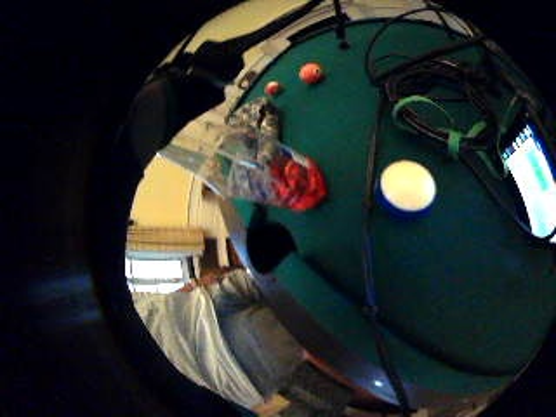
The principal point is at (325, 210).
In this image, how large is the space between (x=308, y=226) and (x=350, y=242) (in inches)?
2.86

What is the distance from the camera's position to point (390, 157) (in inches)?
5.91

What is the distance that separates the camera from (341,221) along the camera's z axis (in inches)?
6.76

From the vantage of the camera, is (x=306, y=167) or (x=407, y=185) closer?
(x=407, y=185)

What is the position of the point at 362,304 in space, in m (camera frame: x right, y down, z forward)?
(0.041, 0.107, 0.134)

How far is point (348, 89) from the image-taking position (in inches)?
7.78

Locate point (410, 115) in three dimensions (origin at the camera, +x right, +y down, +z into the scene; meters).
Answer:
(0.091, -0.101, 0.112)

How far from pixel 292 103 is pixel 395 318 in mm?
485

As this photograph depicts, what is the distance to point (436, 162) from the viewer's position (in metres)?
0.119

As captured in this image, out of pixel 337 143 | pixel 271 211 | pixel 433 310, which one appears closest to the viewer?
pixel 433 310

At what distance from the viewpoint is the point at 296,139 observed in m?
0.261

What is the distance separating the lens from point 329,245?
0.178 m

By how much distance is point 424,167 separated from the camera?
0.127 metres

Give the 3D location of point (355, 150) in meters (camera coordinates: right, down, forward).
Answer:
(0.038, -0.078, 0.172)

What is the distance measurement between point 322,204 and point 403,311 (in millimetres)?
171

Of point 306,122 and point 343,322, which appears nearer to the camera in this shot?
point 343,322

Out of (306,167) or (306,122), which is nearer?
(306,167)

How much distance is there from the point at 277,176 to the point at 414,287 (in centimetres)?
17.6

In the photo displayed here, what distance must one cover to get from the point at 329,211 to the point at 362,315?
12.9 cm

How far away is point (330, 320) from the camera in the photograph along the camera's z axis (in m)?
0.121

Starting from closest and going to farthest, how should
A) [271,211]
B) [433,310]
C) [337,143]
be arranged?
[433,310], [337,143], [271,211]

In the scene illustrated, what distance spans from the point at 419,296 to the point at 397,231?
0.250 ft

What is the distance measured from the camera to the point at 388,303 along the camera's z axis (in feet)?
0.411
